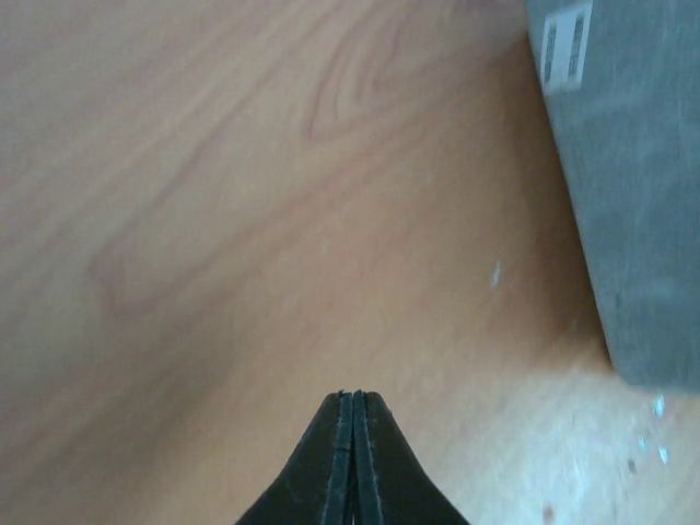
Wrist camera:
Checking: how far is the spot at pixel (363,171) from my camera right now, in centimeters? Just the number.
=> 16.1
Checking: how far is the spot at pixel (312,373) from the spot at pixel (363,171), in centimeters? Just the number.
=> 7.6
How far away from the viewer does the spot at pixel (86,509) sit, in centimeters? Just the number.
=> 12.1
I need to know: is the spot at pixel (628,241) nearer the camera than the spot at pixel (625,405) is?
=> yes
